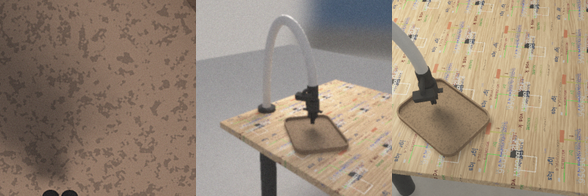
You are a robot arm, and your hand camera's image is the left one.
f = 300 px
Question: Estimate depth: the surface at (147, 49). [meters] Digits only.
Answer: 0.156

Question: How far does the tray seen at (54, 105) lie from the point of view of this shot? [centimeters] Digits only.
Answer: 15.7

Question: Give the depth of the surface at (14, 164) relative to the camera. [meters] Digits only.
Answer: 0.162

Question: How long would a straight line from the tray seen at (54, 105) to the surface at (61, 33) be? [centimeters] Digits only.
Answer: 3.7

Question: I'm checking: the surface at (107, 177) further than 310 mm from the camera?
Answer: No

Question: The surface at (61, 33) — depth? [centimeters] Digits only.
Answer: 15.1

